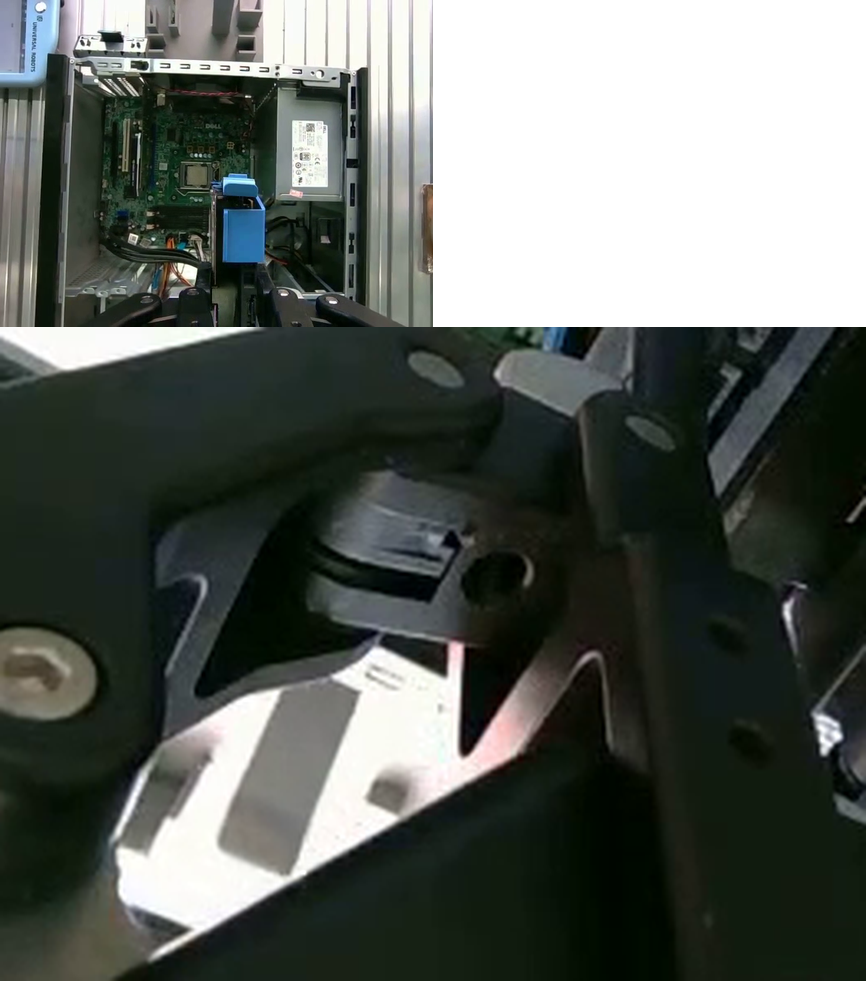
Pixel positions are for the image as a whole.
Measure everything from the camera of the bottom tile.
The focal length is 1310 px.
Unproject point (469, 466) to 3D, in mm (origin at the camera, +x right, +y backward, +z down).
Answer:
(3, -108, -15)

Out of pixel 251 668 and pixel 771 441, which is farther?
pixel 771 441

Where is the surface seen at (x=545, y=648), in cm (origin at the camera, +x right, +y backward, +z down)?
(0.9, -10.4, 0.0)

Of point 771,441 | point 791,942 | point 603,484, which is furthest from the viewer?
point 771,441

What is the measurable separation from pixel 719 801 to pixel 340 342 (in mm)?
52

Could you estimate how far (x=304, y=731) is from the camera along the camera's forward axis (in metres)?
0.524

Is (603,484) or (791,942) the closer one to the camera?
(791,942)

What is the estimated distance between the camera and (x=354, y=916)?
0.235 ft

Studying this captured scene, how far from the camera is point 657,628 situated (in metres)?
0.087

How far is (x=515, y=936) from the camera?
7.4 centimetres

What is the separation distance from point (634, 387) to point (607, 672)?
0.138 feet

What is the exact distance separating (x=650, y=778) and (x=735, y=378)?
6.8 centimetres

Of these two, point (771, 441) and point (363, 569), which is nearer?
point (363, 569)

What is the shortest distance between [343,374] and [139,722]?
0.041 m

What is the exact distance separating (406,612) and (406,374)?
0.064 ft

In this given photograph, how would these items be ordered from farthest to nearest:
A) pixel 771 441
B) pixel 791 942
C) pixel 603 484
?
pixel 771 441 → pixel 603 484 → pixel 791 942

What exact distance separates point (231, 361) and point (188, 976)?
0.165ft

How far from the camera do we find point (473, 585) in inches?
4.44

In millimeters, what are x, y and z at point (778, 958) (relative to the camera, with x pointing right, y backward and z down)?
(18, -69, 16)

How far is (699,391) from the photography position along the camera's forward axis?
122 millimetres

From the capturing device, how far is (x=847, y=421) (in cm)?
12.8

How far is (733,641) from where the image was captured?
9.0 cm

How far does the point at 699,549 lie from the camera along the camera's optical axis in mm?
97
